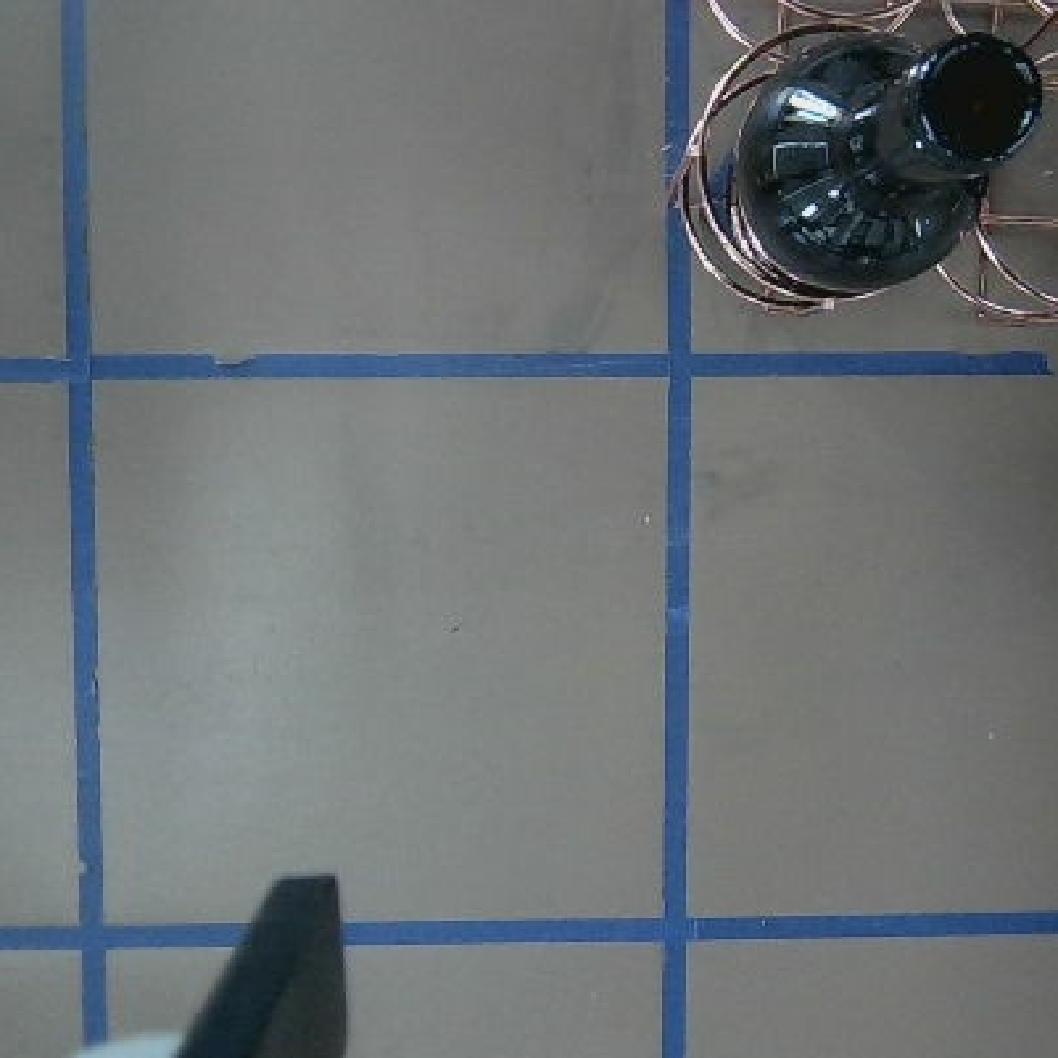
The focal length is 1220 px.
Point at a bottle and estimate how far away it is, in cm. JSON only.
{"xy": [869, 146], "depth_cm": 29.5}
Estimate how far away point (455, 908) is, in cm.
51.7
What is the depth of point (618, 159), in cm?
49.7
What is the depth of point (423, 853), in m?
0.515
